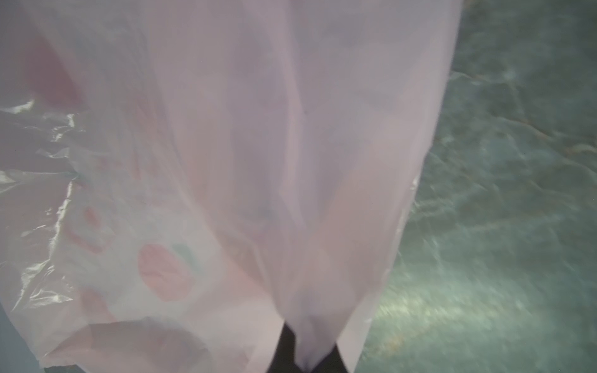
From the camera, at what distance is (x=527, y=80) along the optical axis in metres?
0.103

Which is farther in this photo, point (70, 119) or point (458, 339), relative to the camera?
point (70, 119)

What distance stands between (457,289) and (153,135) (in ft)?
0.733

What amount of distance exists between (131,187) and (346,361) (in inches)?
8.05

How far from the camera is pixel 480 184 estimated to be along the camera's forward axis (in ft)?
0.378

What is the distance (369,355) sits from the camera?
150 millimetres

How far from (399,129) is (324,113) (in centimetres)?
4.4

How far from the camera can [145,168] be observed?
161 millimetres

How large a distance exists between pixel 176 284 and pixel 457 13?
0.830ft

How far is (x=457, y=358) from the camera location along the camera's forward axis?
0.440ft

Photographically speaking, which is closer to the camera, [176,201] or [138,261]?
[176,201]

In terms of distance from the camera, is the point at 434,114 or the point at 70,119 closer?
the point at 434,114

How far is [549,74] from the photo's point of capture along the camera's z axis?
0.100 meters

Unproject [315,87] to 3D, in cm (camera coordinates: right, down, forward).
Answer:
(1.0, -5.5, 12.5)

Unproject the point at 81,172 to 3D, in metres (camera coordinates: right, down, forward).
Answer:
(-0.180, -0.011, 0.178)

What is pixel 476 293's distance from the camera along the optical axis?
0.409ft

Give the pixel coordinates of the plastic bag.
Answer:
(225,129)

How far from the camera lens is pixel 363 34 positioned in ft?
0.381
